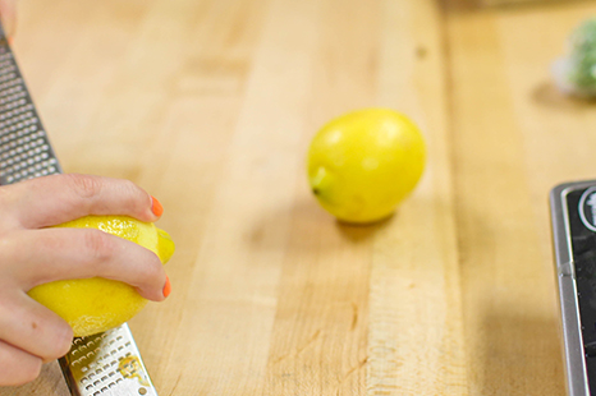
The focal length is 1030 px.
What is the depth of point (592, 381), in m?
0.45
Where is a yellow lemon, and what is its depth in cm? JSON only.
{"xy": [102, 291], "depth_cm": 47.6}
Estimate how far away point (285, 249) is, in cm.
60.3
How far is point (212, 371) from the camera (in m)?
0.52
